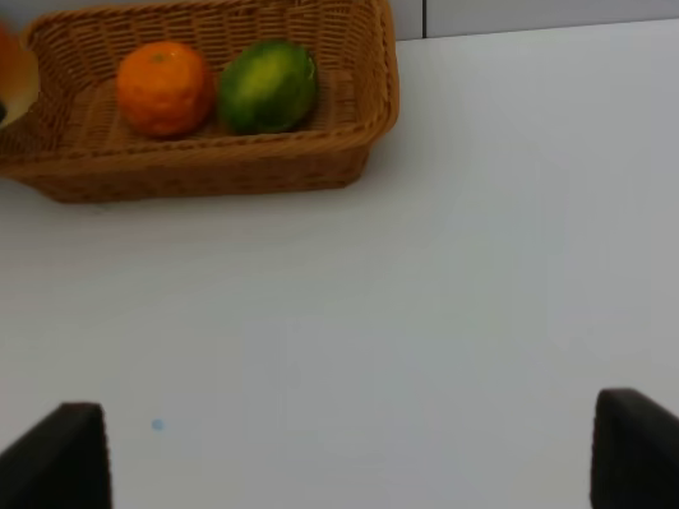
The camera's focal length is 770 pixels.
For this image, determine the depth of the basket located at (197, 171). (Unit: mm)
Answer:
From the look of it, the basket located at (197, 171) is 512 mm from the camera.
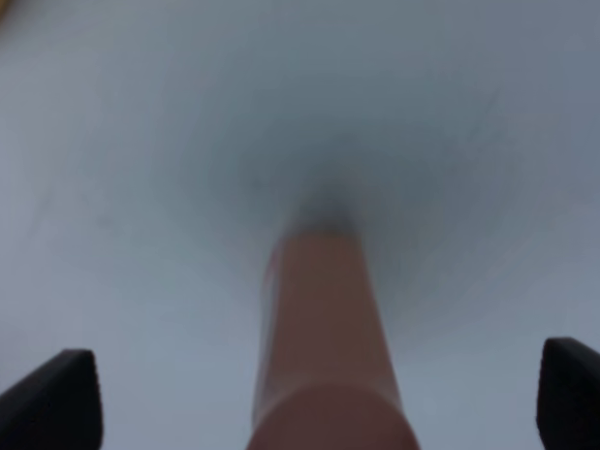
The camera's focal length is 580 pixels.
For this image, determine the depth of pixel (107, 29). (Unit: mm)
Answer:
From the look of it, pixel (107, 29) is 169 mm from the camera.
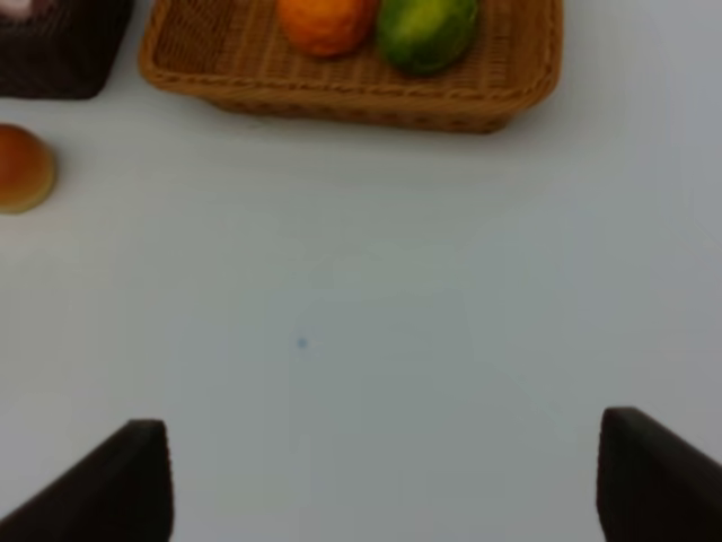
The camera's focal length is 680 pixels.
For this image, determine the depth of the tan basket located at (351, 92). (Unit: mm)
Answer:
From the look of it, the tan basket located at (351, 92) is 449 mm from the camera.
